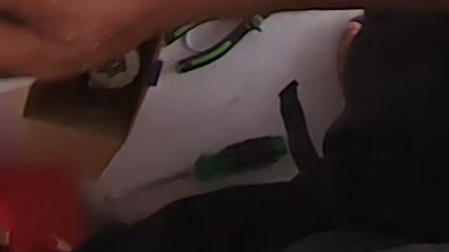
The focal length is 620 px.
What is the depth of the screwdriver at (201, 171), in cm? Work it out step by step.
Opposite edges: (105, 198), (287, 149)
Physical span across the line of sight ≈ 21.7 cm
Span in the image = sqrt((287 - 105)^2 + (198 - 149)^2) = 188 px
Distance from the camera = focal length * physical span / span in the image = 620 * 21.7 / 188 = 71.6 cm
